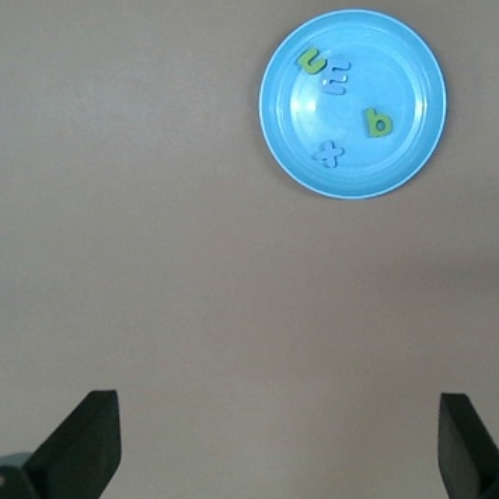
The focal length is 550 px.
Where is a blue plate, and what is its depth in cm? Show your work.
Pixel: (407, 74)
Endpoints: (353, 10), (353, 199)
Size in the image = 199 − 10 = 189 px
Real size ≈ 20.1 cm
Distance = focal length × real size / size in the image = 550 × 20.1 / 189 = 58.5 cm
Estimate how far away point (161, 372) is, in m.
0.662
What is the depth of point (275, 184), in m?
0.622
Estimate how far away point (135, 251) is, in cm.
64.0
